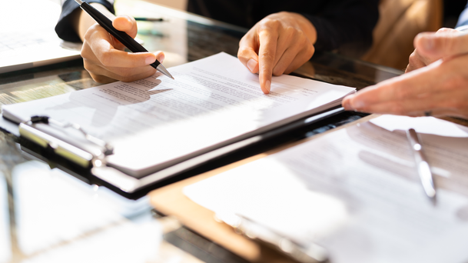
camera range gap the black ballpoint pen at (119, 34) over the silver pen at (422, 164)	21.1 centimetres
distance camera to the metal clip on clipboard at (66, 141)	64.5 centimetres
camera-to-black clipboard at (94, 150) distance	62.9 centimetres
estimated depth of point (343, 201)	56.8 centimetres
